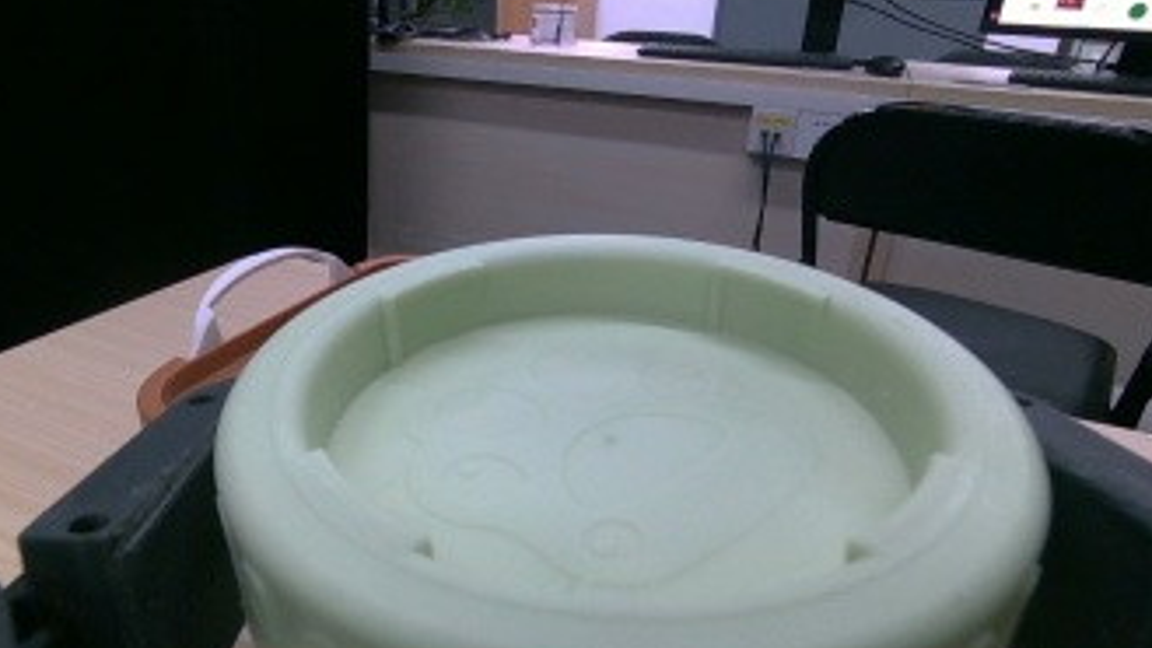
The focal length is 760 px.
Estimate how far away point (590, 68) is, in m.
1.52
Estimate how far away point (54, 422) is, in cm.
41.5
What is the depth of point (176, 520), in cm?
7.0
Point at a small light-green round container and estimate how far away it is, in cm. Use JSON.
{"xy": [635, 485], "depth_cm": 8.0}
